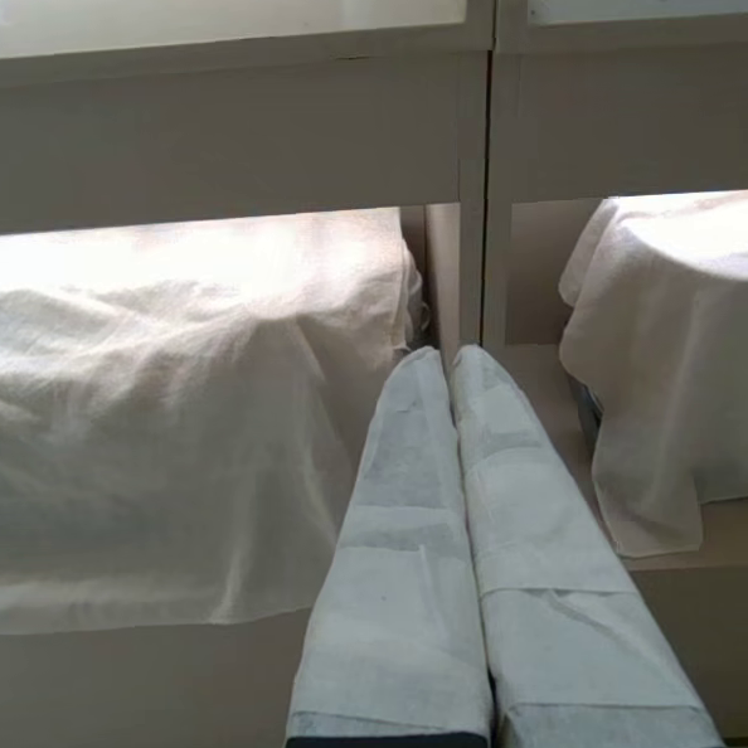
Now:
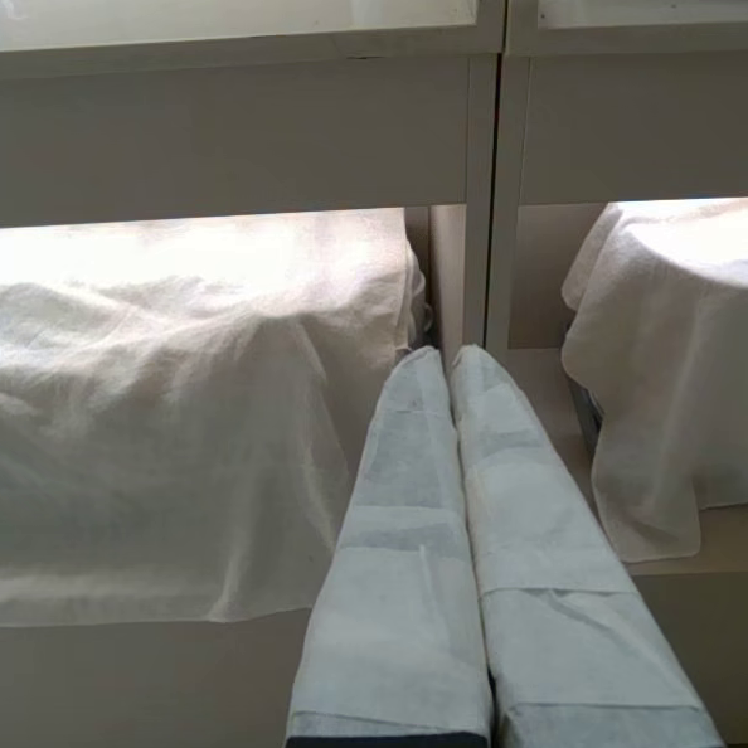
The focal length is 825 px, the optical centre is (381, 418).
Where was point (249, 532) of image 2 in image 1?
[250, 534]
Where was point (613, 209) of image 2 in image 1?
[609, 204]
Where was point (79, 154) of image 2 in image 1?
[71, 160]
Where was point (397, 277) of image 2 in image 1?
[393, 276]
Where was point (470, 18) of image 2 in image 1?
[459, 16]
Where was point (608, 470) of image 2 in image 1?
[608, 466]
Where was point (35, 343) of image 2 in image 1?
[33, 349]
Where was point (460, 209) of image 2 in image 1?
[454, 207]
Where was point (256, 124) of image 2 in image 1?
[247, 126]
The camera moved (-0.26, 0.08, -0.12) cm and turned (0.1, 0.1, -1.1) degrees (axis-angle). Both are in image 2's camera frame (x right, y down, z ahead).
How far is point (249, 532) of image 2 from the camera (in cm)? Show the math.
Same point in image 1: (250, 534)
Lens distortion: small
Corrected for the turn = (250, 534) rotated by (-0.1, -0.1, 1.1) degrees = (246, 533)
Parallax in x = 246 − 249 = -3 px, too small to triangulate
Estimated depth ≈ 76.5 cm
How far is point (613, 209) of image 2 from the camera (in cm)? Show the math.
Same point in image 1: (609, 204)
Lens distortion: small
Corrected for the turn = (609, 204) rotated by (-0.1, -0.1, 1.1) degrees = (611, 210)
Parallax in x = 611 − 613 = -2 px, too small to triangulate
Estimated depth ≈ 75.8 cm
